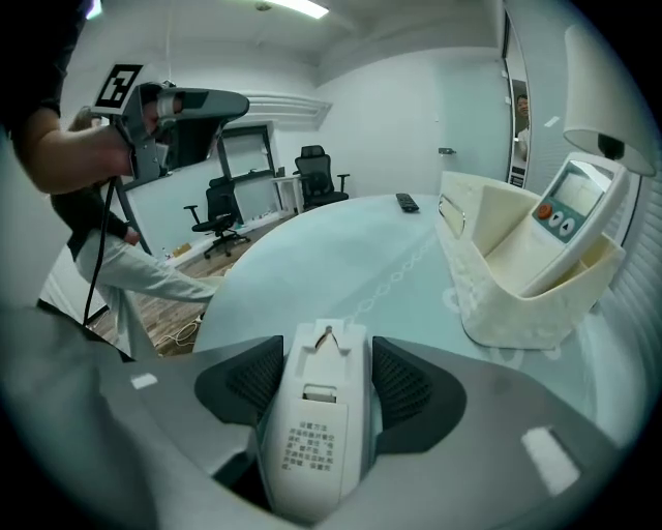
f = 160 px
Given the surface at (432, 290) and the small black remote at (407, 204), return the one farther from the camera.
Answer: the small black remote at (407, 204)
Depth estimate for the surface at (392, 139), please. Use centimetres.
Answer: around 188.4 cm
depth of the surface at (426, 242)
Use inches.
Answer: around 8.7 in
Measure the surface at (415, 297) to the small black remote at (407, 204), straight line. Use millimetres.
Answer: around 309 mm
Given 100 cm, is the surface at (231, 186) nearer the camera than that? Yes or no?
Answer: no
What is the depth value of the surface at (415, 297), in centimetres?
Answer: around 13.8 cm
